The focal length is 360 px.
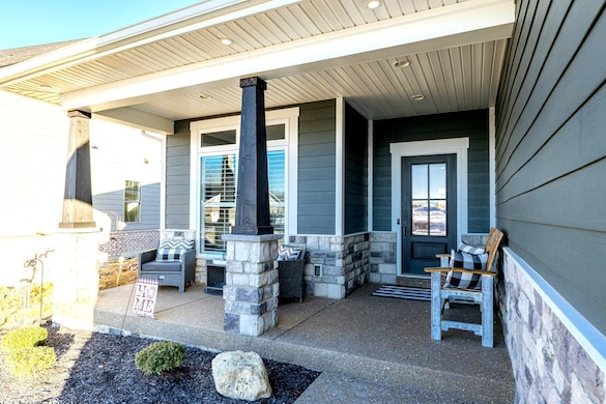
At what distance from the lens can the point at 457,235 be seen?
17.4 feet

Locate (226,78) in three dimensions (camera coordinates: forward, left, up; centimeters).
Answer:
(354, 76, 123)

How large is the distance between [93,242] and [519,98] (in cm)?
492

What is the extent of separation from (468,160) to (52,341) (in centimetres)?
574

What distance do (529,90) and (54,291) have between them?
5226 mm

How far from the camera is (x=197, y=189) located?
5.85m

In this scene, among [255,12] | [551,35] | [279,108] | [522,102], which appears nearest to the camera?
[551,35]

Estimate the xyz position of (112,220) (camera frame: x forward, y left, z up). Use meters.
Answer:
(8.82, 4.72, -0.45)

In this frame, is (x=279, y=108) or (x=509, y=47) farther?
(x=279, y=108)

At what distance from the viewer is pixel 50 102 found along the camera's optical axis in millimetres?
4845

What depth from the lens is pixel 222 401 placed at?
8.34ft

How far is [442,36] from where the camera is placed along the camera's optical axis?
8.79ft

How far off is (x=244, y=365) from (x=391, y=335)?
138 cm

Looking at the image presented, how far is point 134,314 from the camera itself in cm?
391

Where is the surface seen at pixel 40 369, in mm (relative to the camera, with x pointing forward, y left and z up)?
(2909, 2149, -1372)

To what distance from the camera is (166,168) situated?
6165 mm

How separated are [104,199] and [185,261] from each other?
14.9 ft

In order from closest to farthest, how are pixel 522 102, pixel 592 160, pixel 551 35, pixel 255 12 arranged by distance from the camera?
pixel 592 160 → pixel 551 35 → pixel 522 102 → pixel 255 12

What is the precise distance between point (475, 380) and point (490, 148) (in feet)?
12.1

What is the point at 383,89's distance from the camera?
4496mm

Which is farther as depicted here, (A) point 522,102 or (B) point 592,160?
(A) point 522,102

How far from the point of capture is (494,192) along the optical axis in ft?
16.4

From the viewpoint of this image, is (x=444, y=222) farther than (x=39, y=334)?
Yes
